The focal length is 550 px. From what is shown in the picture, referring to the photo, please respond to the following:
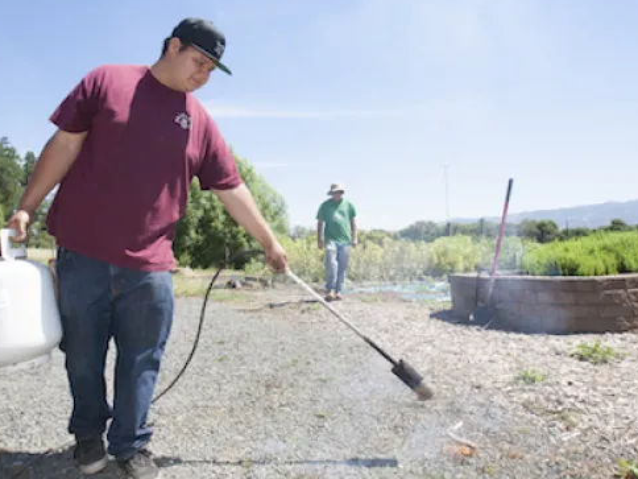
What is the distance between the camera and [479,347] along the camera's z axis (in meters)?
4.80

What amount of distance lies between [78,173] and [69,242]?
28cm

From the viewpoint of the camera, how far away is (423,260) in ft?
37.7

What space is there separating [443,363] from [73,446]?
2699 millimetres

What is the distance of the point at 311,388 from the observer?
358cm

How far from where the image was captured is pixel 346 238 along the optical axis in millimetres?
8093

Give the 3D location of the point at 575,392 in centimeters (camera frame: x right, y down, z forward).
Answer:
(151, 90, 347)

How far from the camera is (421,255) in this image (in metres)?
11.5

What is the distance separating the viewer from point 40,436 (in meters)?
2.76

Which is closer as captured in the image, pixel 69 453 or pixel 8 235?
pixel 8 235

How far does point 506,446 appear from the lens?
2.70 metres

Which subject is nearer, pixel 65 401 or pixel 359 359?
pixel 65 401

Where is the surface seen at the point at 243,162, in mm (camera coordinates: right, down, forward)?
(-2818, -2821, 19903)

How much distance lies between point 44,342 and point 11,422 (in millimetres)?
1280

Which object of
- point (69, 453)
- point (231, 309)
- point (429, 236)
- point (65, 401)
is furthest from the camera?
point (429, 236)

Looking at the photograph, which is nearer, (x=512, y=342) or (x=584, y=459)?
(x=584, y=459)

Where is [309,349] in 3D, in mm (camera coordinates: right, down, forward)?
(-97, 941, 4785)

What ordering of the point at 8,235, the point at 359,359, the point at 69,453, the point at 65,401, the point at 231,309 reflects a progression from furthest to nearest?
the point at 231,309, the point at 359,359, the point at 65,401, the point at 69,453, the point at 8,235

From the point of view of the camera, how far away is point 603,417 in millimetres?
3070

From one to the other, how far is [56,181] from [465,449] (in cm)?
216

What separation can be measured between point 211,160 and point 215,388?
5.71 feet

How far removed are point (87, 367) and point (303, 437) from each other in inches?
44.5

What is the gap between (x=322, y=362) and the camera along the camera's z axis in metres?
4.29
